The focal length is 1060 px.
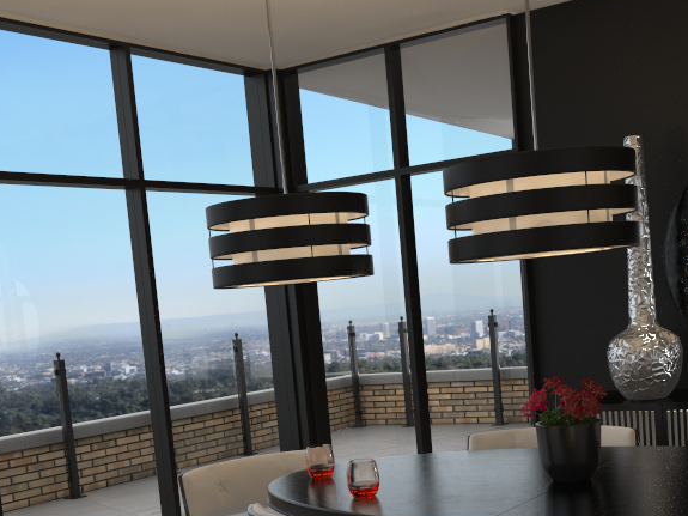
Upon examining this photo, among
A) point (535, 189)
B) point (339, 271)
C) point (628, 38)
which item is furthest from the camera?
point (628, 38)

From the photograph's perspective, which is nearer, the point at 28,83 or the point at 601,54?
the point at 28,83

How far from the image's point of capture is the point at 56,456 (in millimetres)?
4964

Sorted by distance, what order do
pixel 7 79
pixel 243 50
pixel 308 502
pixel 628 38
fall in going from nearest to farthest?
pixel 308 502
pixel 7 79
pixel 628 38
pixel 243 50

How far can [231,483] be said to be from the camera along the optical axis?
3.71m

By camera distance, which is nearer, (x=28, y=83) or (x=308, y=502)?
(x=308, y=502)

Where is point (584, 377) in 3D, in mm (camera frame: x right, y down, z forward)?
(1263, 623, 5507)

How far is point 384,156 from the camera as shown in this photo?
20.3ft

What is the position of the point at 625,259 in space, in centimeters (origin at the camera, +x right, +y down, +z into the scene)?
(142, 1, 539)

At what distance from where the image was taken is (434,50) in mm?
5996

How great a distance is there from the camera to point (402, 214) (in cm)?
605

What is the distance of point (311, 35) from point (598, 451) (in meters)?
3.44

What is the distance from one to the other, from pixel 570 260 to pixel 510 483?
2.71 metres

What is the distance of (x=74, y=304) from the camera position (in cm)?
518

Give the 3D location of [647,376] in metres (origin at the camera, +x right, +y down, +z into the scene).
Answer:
(1.39, 0.54, 4.79)

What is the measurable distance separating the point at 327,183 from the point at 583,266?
5.37 feet

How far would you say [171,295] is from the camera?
5719mm

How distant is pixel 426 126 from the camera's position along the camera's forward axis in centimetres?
603

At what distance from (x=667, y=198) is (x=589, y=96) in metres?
0.66

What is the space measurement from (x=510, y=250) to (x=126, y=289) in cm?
307

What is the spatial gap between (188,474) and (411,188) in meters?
2.91

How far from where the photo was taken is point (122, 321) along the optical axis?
5.41 meters

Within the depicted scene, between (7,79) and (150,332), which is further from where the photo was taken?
(150,332)
